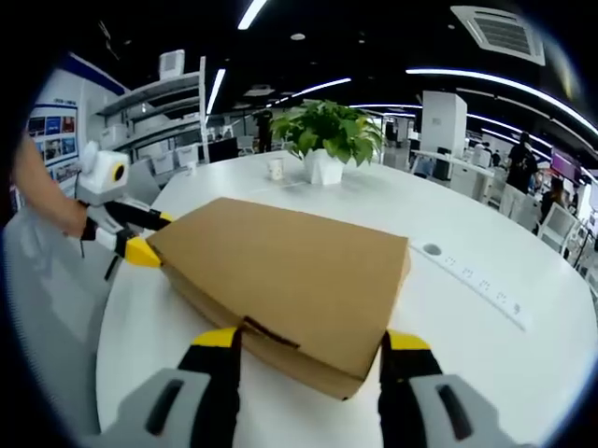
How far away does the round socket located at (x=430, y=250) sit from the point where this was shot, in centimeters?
32.3

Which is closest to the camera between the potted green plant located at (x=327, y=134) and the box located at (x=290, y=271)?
box

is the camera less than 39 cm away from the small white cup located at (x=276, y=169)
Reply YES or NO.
NO

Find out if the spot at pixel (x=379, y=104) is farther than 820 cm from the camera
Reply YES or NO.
NO

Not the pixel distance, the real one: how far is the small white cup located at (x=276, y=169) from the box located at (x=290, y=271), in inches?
26.0

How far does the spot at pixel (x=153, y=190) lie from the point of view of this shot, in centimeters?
111.4

